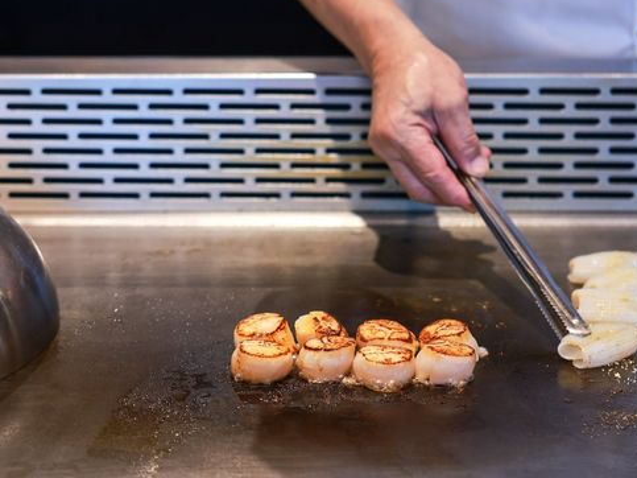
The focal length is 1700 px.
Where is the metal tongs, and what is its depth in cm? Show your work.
Position in the image: (521, 256)
Edges: (439, 140), (582, 336)
Apparent size = sqrt((582 - 439)^2 + (336 - 140)^2) = 243 px
Real size: about 16.9 cm
Depth = focal length * real size / apparent size = 1700 * 16.9 / 243 = 118.2 cm
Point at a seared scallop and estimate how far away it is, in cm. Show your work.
Position in the image: (261, 362)
Edges: (231, 363), (293, 359)
Apparent size = sqrt((293 - 231)^2 + (363 - 359)^2) = 62 px
Real size: about 4.0 cm
Depth = focal length * real size / apparent size = 1700 * 4.0 / 62 = 109.7 cm
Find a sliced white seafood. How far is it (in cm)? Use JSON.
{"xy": [600, 345], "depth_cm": 112.6}
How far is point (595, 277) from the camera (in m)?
1.245
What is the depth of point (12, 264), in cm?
113.3
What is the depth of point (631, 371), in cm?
112.2
